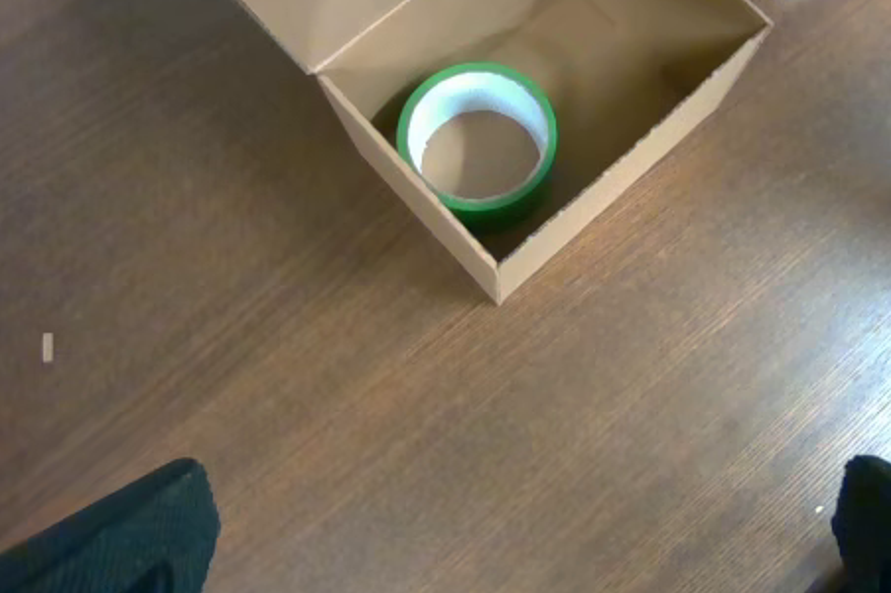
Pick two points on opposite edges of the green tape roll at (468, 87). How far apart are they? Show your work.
Real span ≈ 9.2 cm
Opposite edges: (427, 81), (541, 195)
Span in the image = √((541 - 427)² + (195 - 81)²) = 161 px
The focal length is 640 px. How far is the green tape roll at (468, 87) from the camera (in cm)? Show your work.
Distance from the camera = focal length · real span / span in the image = 640 · 9.2 / 161 = 36.6 cm
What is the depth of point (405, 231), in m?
0.399
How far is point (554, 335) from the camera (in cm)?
38.9
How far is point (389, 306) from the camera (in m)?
0.389
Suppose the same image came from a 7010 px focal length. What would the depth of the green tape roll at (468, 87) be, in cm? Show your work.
Distance from the camera = focal length · real span / span in the image = 7010 · 9.2 / 161 = 400.6 cm
